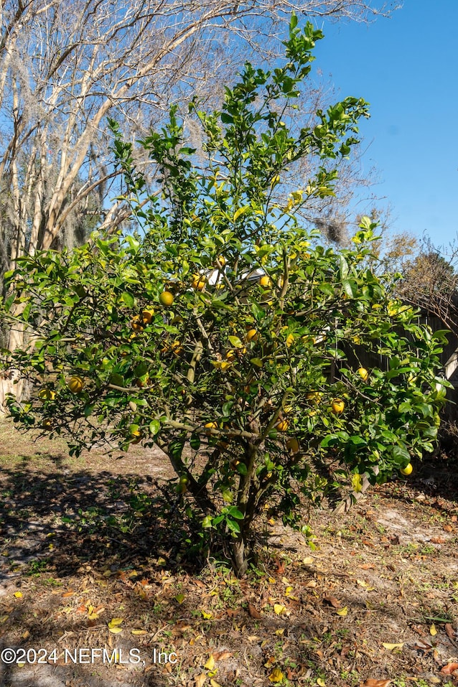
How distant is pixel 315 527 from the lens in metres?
3.97

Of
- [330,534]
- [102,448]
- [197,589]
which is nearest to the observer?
[197,589]

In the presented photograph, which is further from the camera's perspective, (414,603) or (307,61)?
(414,603)

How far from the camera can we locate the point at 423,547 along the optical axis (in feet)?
12.2

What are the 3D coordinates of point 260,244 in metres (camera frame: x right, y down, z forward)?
(0.15, -0.48, 2.53)

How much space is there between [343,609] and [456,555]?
1260mm

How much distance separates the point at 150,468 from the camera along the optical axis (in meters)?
5.84

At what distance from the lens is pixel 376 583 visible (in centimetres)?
312

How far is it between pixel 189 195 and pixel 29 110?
243 inches

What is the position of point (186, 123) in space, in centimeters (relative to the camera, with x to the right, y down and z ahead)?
(-68, -350, 827)

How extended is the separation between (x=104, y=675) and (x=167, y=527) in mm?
1034

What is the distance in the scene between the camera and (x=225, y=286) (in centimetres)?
264

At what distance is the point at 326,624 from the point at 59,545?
193cm

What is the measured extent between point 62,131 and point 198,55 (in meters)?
3.00

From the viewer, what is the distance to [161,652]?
7.85 ft

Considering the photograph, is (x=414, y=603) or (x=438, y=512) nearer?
(x=414, y=603)

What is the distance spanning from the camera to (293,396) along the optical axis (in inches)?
93.2

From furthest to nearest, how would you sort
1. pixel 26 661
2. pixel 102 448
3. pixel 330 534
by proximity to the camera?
1. pixel 102 448
2. pixel 330 534
3. pixel 26 661

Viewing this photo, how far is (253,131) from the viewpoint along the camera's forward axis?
107 inches

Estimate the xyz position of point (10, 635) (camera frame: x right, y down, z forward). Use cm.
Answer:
(-106, 141, 252)

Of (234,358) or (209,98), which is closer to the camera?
(234,358)

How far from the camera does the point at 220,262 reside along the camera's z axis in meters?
2.55

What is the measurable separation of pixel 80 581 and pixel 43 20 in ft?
30.4
